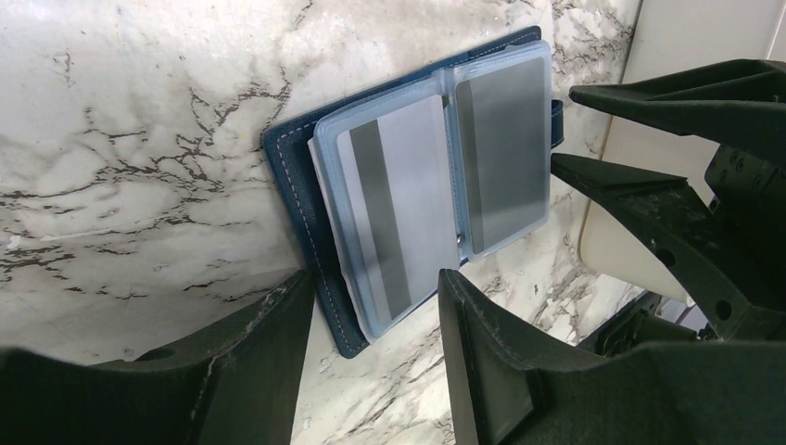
The left/right displacement of the card holder seen at [429, 152] relative to the tool tip is 2.1 centimeters right.
The axial distance from the jaws to the card holder seen at [429, 152] is 5.0 centimeters.
